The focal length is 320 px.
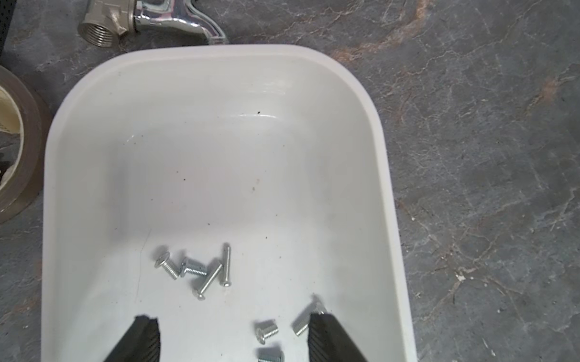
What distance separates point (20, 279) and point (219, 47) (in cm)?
17.9

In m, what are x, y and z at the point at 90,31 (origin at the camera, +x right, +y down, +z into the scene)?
(-0.131, -0.092, 0.183)

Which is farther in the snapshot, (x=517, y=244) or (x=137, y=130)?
(x=517, y=244)

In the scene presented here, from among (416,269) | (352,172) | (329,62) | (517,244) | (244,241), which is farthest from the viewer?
(517,244)

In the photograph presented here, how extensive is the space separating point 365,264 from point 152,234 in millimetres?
126

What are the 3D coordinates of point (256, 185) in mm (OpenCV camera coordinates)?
(-24, 2, 214)

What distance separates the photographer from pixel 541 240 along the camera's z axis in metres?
0.267

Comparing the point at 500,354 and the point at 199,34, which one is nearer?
the point at 199,34

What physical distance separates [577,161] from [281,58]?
0.814 feet

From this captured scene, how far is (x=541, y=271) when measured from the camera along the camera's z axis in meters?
0.264

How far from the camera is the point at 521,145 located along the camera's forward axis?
0.893ft

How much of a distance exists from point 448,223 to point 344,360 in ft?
0.640

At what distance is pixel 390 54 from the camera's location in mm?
253

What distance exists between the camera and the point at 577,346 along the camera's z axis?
0.264 meters

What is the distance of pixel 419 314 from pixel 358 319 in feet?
0.194

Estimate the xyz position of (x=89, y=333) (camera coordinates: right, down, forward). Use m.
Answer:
(-0.104, 0.074, 0.156)

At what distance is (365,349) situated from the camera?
7.65 inches

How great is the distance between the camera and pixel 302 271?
21.7 centimetres

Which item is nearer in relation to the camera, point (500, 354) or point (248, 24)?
point (248, 24)

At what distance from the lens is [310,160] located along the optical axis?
0.723 feet

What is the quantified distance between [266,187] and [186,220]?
5.6 centimetres

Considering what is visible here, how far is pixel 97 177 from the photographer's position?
0.168 m

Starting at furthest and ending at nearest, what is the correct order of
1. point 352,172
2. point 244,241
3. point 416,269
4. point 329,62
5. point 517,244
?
point 517,244, point 416,269, point 244,241, point 352,172, point 329,62
